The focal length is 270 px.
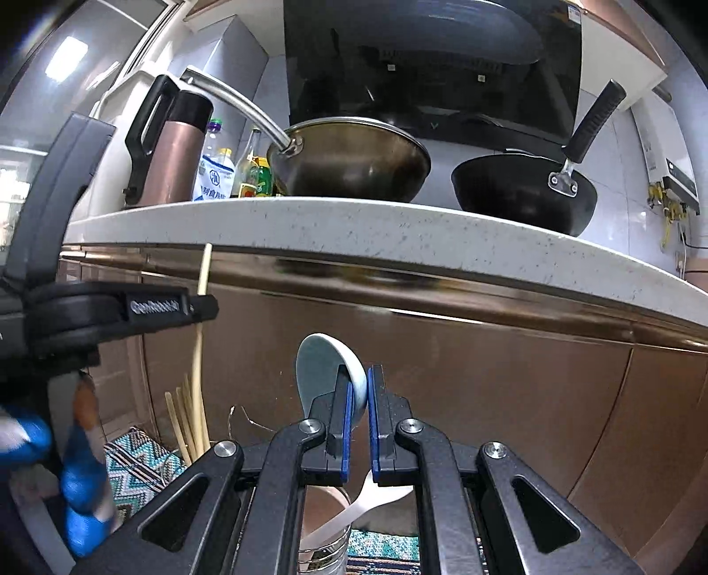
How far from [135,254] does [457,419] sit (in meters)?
0.408

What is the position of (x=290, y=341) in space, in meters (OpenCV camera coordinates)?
(-0.059, 0.034, 0.224)

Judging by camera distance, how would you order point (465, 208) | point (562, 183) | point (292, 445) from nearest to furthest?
point (292, 445) < point (562, 183) < point (465, 208)

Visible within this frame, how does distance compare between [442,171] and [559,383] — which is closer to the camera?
[559,383]

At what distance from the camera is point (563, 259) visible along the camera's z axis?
17.0 centimetres

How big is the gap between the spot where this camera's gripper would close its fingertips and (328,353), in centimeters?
2.0

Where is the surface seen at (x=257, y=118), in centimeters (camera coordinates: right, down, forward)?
(-15.1, -27.0, 31.4)

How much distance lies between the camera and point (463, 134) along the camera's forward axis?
642 millimetres

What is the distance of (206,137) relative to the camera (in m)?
0.455

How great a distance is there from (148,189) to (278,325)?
13.99 inches

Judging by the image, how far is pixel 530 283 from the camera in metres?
0.181

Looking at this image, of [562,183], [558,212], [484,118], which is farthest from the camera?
[484,118]

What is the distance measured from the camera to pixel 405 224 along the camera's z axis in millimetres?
192

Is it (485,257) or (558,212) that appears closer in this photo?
(485,257)

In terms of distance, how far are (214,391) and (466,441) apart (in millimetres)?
255

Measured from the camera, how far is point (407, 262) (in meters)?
0.195

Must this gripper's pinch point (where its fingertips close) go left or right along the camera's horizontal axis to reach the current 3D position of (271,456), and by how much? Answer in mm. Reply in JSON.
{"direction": "left", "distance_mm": 25}

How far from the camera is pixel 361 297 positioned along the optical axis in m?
0.209

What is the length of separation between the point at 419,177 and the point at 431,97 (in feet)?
1.249

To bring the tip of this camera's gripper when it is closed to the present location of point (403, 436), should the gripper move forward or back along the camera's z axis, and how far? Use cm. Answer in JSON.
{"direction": "back", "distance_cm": 5.6}

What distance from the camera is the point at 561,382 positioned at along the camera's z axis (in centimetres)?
18.6

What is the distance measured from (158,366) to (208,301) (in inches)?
7.60

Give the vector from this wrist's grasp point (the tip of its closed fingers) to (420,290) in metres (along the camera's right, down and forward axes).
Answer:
(0.044, -0.045, 0.071)

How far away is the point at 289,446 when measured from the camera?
6.7 cm

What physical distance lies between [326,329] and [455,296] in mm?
104

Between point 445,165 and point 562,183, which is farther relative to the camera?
point 445,165

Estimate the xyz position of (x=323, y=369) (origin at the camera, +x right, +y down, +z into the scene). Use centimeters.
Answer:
(-1.8, 3.4, 13.3)
